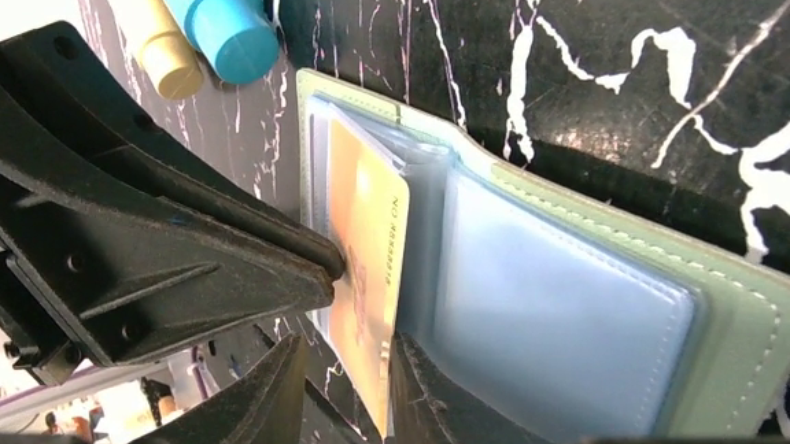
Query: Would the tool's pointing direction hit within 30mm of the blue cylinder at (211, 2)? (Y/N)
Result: N
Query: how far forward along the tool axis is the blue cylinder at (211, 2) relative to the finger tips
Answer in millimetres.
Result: 110mm
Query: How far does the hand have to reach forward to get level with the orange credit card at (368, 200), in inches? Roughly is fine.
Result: 1in
